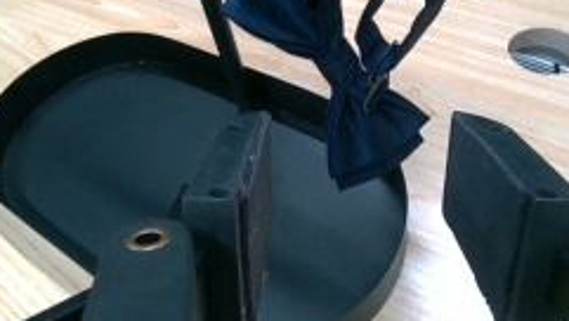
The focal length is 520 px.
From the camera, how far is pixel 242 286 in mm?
77

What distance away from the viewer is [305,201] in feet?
0.977

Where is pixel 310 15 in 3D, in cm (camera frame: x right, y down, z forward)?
(1.0, -5.7, 20.0)

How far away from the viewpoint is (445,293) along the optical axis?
0.254 metres

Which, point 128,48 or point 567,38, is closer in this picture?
point 567,38

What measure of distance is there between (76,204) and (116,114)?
0.075 meters

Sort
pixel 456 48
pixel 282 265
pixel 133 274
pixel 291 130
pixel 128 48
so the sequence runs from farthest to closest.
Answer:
pixel 128 48, pixel 456 48, pixel 291 130, pixel 282 265, pixel 133 274

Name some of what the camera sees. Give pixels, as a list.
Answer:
- navy bow tie (355,102)

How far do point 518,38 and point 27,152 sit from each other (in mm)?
356

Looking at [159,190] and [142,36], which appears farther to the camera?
[142,36]

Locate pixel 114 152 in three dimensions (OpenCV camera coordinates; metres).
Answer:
(-0.113, -0.006, 0.351)

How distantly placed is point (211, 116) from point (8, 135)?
0.480 feet

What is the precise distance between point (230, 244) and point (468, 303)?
0.208m

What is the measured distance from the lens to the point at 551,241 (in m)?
0.072

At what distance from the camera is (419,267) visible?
0.264 metres

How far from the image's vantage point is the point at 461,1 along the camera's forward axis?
390 mm

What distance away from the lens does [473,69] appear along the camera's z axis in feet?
1.127

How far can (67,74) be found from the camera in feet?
1.306
